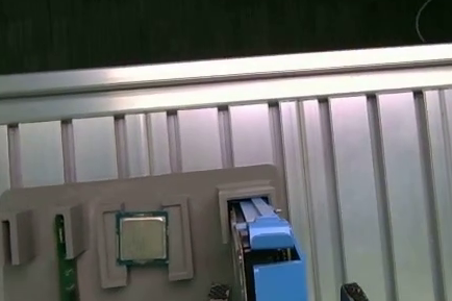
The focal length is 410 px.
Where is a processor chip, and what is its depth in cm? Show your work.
Location: (141, 230)
Endpoints: (142, 212), (142, 265)
Span in the image = 265 - 212 = 53 px
Real span ≈ 3.7 cm
Depth = focal length · real span / span in the image = 410 · 3.7 / 53 = 28.6 cm
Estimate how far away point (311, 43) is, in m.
1.16
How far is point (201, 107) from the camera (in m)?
0.32
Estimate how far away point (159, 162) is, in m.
0.31
